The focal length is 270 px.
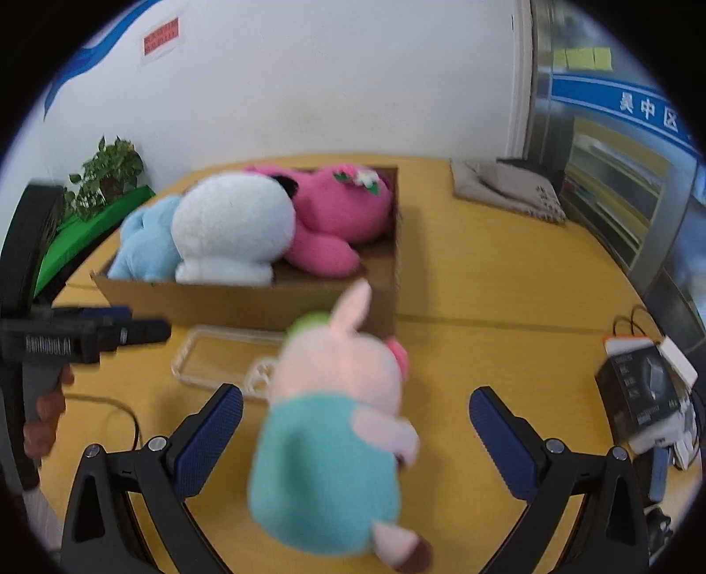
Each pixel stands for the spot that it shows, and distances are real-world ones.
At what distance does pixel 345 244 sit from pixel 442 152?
0.727 m

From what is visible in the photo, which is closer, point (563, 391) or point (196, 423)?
point (196, 423)

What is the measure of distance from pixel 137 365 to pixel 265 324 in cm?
18.9

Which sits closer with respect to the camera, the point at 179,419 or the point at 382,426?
the point at 382,426

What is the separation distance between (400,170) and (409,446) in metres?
0.732

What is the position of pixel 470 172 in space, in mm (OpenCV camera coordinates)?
(309, -354, 616)

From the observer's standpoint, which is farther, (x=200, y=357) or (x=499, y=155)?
(x=499, y=155)

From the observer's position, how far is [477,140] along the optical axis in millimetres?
747

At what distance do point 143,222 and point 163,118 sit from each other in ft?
3.114

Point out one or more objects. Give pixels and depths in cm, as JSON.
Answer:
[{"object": "folded grey cloth", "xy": [508, 190], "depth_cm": 52.1}, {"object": "cardboard box", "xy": [247, 304], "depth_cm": 24.5}, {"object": "pink plush", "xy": [336, 212], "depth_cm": 33.1}, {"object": "white plush", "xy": [230, 225], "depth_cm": 24.7}, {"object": "blue plush", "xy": [146, 247], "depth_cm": 28.5}, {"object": "teal shirt", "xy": [336, 419], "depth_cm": 13.2}]

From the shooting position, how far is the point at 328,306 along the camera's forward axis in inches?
9.22

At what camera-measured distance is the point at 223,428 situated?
87 mm

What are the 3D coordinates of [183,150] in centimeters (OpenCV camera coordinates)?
(-75.1, -68.0, 87.6)

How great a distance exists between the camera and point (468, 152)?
787mm

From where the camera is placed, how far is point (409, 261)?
37.7 cm

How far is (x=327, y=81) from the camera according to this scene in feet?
2.223

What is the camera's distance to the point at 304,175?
37.3cm

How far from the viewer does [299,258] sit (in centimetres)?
33.5
